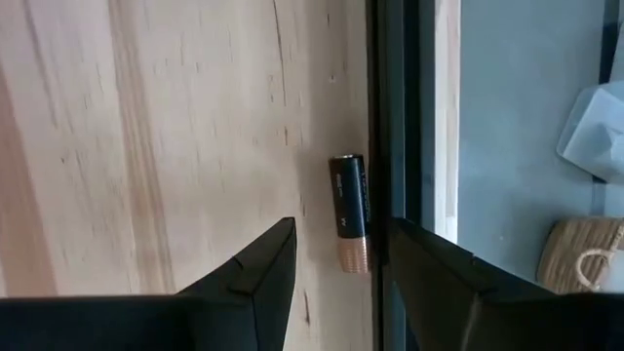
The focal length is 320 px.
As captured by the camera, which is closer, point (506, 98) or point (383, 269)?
point (383, 269)

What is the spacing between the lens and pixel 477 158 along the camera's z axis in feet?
3.756

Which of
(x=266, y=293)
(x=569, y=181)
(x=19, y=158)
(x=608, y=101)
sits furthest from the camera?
(x=569, y=181)

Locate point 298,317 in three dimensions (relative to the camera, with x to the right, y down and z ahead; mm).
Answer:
(-9, 62, 139)

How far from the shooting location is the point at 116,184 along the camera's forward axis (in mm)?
118

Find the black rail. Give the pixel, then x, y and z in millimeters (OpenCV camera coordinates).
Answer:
[379, 128], at (26, -20, 133)

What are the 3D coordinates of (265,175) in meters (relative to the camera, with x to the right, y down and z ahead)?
(-0.022, 0.000, 0.130)

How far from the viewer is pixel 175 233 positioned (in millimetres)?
124

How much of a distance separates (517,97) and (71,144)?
1351mm

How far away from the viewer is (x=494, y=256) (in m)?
1.204

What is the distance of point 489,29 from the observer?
1.099 m

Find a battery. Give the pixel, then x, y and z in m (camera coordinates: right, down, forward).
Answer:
(351,212), at (0.013, 0.015, 0.129)

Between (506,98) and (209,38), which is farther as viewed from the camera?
(506,98)

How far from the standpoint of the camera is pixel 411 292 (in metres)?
0.087

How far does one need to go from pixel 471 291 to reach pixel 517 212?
136.3 cm

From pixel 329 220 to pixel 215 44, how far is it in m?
0.084

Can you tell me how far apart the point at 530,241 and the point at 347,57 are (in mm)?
1406

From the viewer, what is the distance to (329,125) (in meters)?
0.133

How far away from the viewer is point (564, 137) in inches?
47.82
